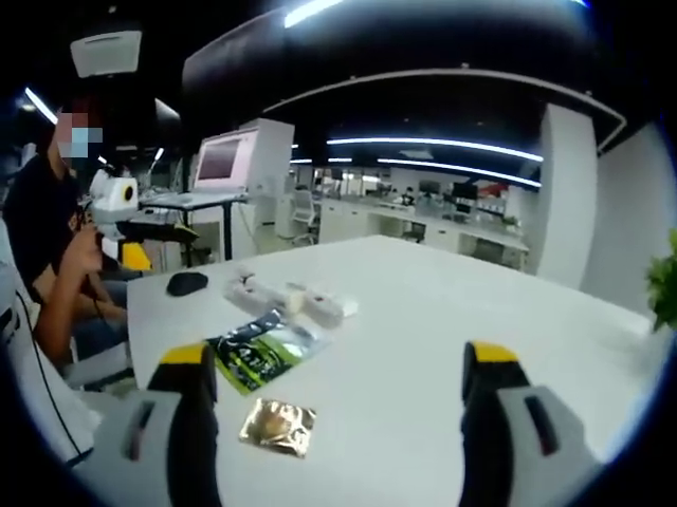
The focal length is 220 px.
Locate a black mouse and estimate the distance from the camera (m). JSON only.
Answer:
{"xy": [187, 282], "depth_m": 0.384}

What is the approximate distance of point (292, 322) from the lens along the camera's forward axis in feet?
1.128

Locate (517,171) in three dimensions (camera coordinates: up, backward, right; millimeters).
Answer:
(1755, -3516, 4030)

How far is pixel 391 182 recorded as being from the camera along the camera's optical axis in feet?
16.275

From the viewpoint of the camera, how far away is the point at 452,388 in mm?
218

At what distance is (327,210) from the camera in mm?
3269

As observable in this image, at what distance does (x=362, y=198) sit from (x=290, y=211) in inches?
73.82

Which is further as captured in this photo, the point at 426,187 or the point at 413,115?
the point at 426,187

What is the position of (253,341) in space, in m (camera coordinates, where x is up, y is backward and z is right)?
(-0.131, -0.281, -0.120)

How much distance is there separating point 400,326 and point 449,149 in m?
5.249

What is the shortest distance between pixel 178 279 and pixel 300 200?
11.140 feet

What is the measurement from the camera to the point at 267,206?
4519 mm

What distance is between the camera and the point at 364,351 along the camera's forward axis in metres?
0.296

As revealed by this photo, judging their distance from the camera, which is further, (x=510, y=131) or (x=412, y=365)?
(x=510, y=131)

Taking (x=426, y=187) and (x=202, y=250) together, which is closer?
(x=202, y=250)

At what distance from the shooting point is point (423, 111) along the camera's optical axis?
10.390 ft

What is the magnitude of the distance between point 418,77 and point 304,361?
11.016ft

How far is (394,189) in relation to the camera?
4.934 meters
